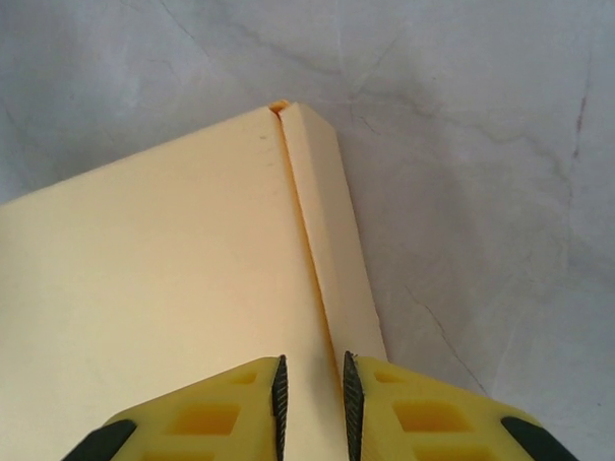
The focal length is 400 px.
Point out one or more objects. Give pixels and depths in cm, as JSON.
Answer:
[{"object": "top panel", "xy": [172, 268], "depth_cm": 11.5}]

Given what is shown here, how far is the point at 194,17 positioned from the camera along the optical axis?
0.154m

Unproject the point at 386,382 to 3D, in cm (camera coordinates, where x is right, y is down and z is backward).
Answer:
(1.5, 2.9, -7.6)

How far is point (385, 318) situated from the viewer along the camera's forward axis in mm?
138

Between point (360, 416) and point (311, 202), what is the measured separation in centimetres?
5.2

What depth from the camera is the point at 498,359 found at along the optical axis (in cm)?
12.7

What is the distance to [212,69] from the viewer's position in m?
0.153

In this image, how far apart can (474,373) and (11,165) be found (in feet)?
0.736

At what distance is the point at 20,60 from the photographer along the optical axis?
7.35 inches

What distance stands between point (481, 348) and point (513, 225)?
41 mm

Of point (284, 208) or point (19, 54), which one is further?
point (19, 54)

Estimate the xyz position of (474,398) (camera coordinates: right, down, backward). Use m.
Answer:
(0.029, 0.029, -0.069)

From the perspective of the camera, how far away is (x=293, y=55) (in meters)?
0.142

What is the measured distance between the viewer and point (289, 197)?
0.336 ft

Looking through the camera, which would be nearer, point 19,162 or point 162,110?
point 162,110

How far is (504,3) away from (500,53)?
15 millimetres

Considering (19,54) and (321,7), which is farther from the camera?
(19,54)

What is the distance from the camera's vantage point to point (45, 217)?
5.10 inches
